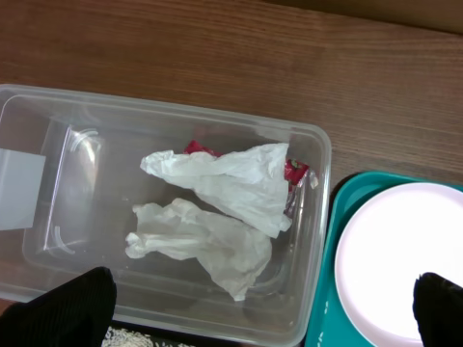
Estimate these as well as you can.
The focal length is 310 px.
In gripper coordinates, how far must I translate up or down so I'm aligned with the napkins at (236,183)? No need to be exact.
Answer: Down by 8 centimeters
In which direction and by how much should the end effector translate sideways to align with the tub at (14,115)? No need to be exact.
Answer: Left by 25 centimeters
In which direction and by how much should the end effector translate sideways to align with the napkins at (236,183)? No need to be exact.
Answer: Left by 3 centimeters
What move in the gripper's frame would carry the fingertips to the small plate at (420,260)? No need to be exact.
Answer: Right by 17 centimeters, down by 16 centimeters, forward by 20 centimeters
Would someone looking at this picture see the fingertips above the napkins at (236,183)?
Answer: No
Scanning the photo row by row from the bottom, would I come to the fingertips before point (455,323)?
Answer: No
